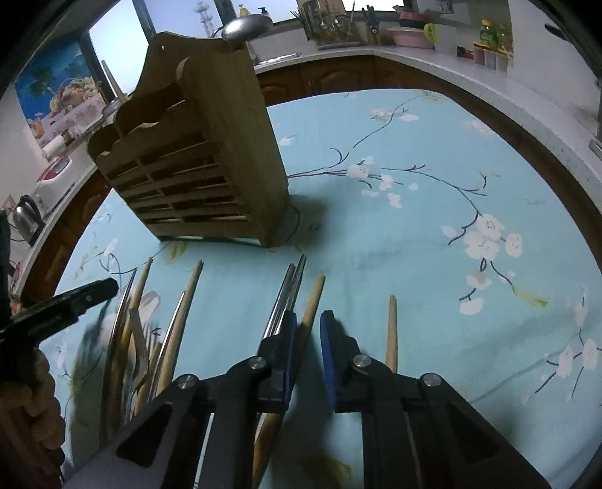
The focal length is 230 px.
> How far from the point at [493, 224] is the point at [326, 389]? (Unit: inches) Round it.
6
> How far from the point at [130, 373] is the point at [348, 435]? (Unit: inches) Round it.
7
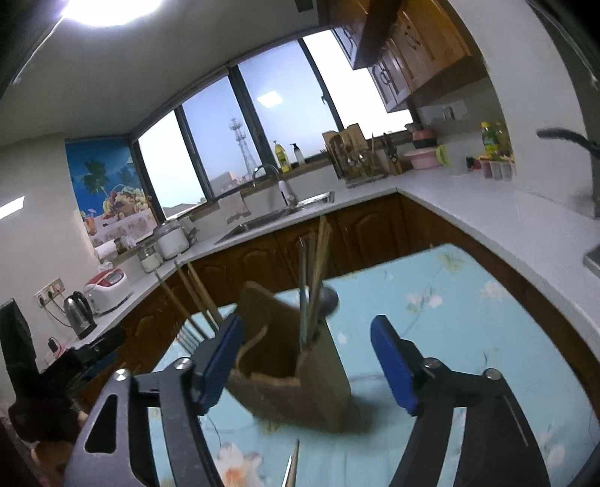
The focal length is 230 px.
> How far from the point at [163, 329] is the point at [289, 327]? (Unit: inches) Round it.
49
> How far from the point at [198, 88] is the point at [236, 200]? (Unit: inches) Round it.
48
